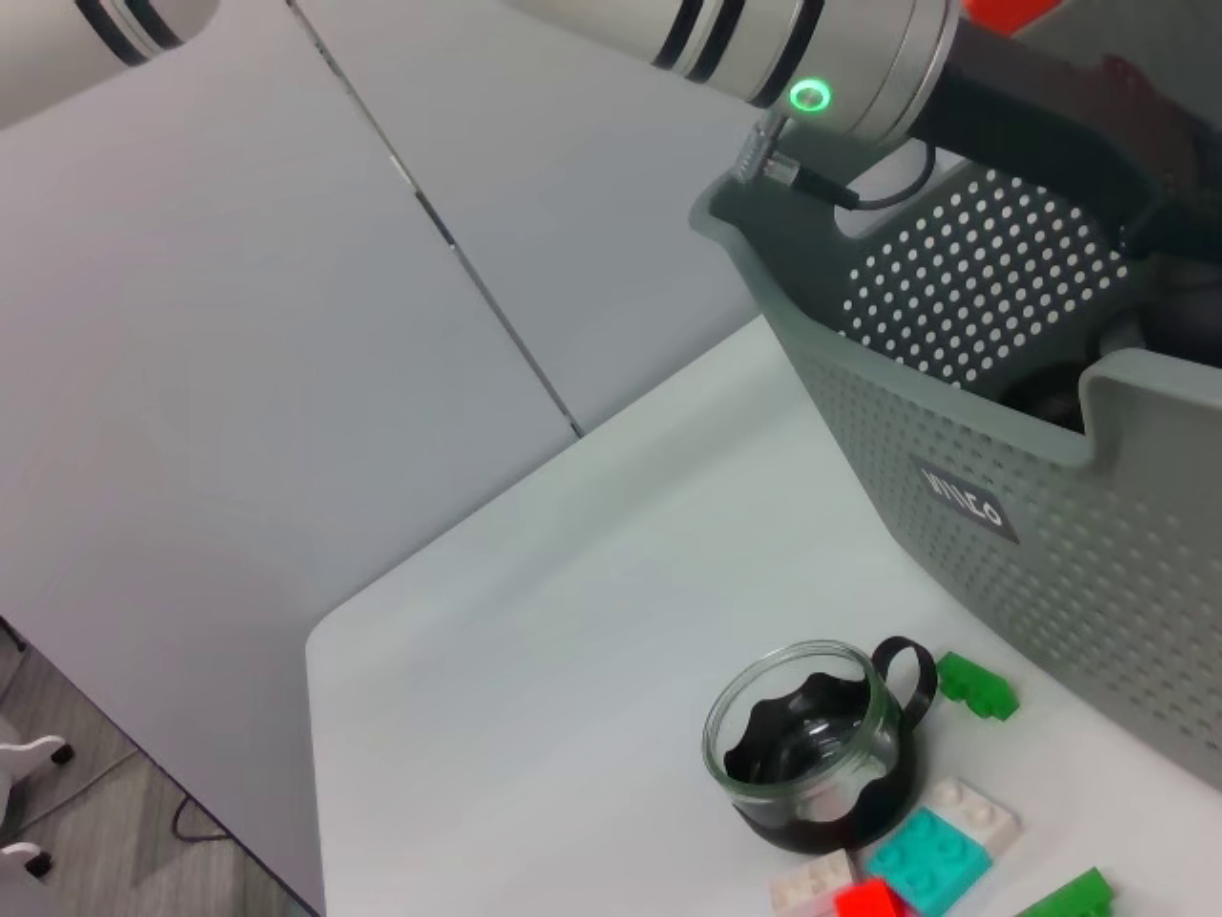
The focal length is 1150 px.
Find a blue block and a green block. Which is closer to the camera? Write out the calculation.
Blue block: pixel (930, 864), depth: about 40.2 cm
Green block: pixel (986, 692), depth: about 44.4 cm
Comparison: 40.2 < 44.4
Closer to the camera: blue block
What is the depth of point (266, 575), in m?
0.81
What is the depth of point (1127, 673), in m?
0.37
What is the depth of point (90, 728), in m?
2.55
